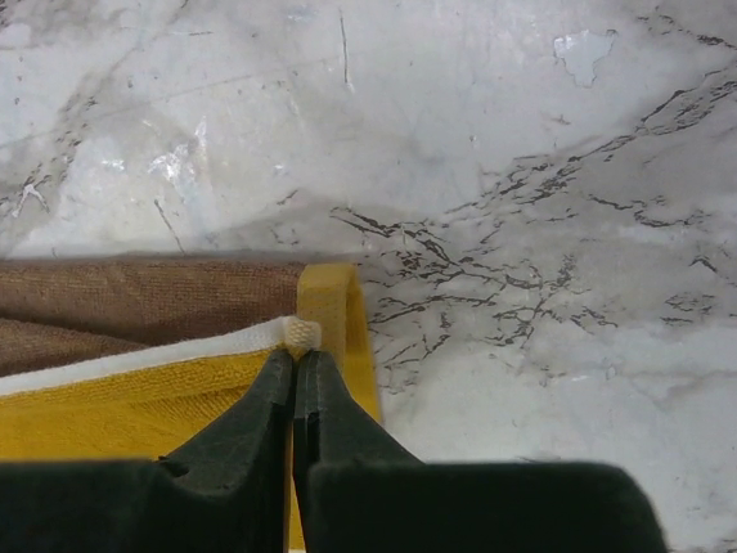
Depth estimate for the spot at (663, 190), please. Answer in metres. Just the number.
0.173
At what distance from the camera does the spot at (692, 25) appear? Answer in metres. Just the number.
0.160
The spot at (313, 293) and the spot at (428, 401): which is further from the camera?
spot at (428, 401)
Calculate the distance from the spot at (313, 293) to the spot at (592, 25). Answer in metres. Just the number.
0.109
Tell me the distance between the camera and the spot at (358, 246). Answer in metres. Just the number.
0.187
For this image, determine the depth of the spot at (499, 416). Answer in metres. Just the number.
0.200
